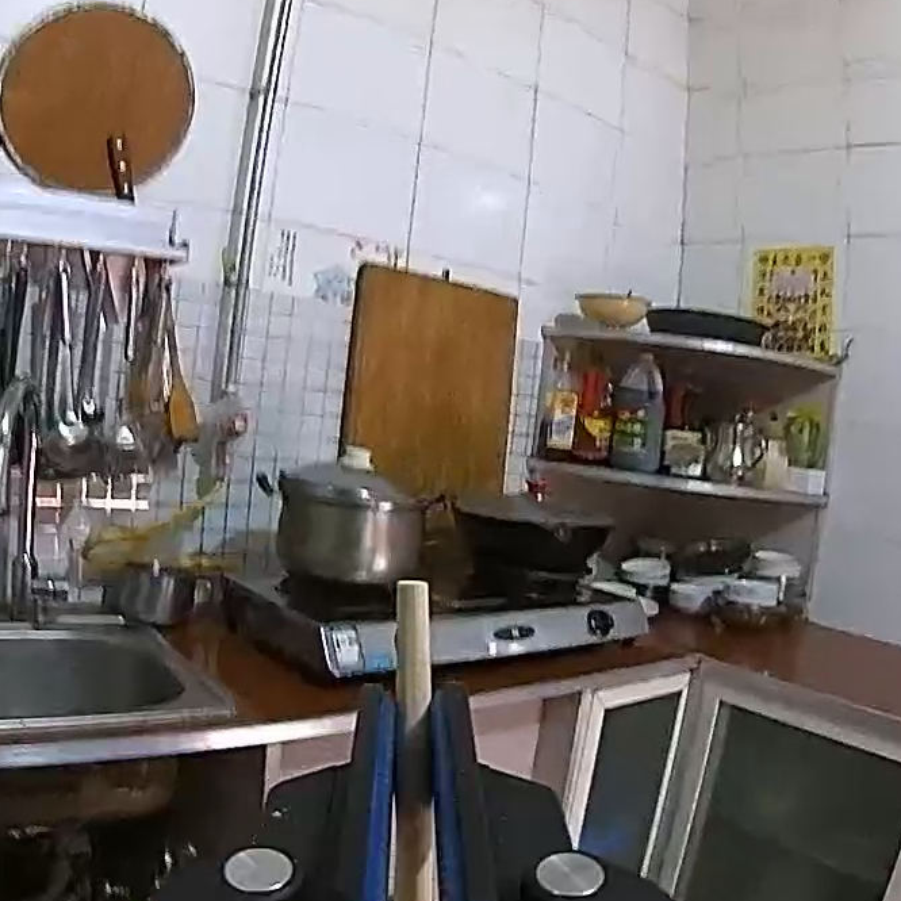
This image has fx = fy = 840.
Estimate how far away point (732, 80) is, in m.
2.089
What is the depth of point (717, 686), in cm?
150.5
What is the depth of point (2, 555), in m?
1.300
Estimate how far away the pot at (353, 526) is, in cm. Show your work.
Actual span ≈ 24.9 cm
Edges: (274, 540), (428, 500)
Span in pixels = √((428 − 274)² + (540 − 500)²) = 159 px
Distance from the camera = focal length × actual span ÷ span in pixels = 840 × 24.9 ÷ 159 = 131.5 cm
